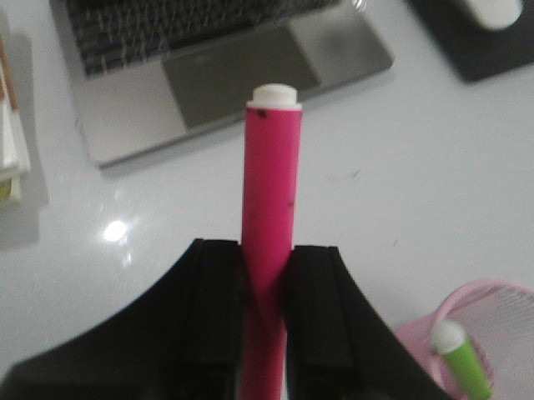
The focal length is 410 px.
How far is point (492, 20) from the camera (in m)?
0.437
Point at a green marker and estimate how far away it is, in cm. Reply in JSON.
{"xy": [451, 343], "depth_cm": 19.7}
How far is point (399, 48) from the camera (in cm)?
43.8
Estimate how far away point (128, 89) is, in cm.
38.3
